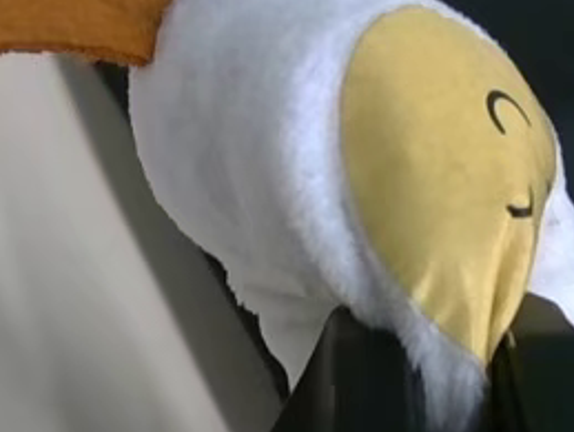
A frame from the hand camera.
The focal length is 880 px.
Could you check if the white soft duck toy at pixel x=353, y=136 is closer to the camera than 56mm?
no
Is the surface at x=517, y=258 nearer than 140mm to the camera or not?
yes
Depth reading at the surface at x=222, y=227, in millimeters?
about 91mm
Kindly provide the distance between the white soft duck toy at pixel x=353, y=136 and the surface at x=222, y=227. (Unit: millimeters)
about 19mm
Which object lies further away from the lens, the surface at x=564, y=422 or the surface at x=105, y=355?
the surface at x=105, y=355
What's the length of the vector from the surface at x=91, y=271 to the surface at x=564, y=422, in millimeters?
about 173mm
Please report the distance between the lens and the surface at x=25, y=337. (Unit: millimeters)
about 205mm
Between the surface at x=253, y=63 and the surface at x=105, y=355, what's the distance, in millimeters?
about 139mm
